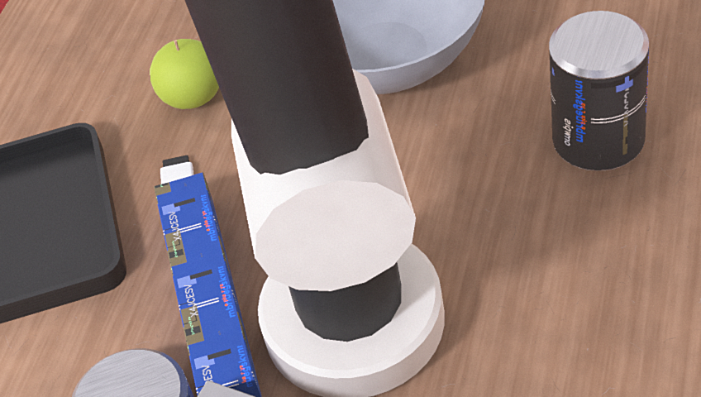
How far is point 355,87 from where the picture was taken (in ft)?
2.629

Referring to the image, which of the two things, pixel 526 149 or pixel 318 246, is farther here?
pixel 526 149

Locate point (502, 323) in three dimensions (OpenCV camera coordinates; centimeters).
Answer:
(11.1, 9.2, 96.6)

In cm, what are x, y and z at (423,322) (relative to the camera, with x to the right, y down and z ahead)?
(5.2, 8.8, 93.3)

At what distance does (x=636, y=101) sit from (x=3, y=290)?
51.8 cm

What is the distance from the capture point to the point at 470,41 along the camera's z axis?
3.836 feet

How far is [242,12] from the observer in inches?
27.59

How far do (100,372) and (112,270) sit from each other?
107 mm

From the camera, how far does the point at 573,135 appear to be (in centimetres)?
102.4

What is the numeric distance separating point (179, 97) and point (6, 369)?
277 millimetres

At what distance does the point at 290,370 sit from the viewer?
93.6 centimetres

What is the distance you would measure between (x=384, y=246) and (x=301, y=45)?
0.165 meters

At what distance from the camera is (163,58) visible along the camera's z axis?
1.129 metres

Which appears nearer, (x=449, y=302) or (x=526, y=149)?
(x=449, y=302)

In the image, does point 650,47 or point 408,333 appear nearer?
point 408,333

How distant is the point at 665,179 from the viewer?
103.4 centimetres

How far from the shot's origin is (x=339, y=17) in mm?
1198
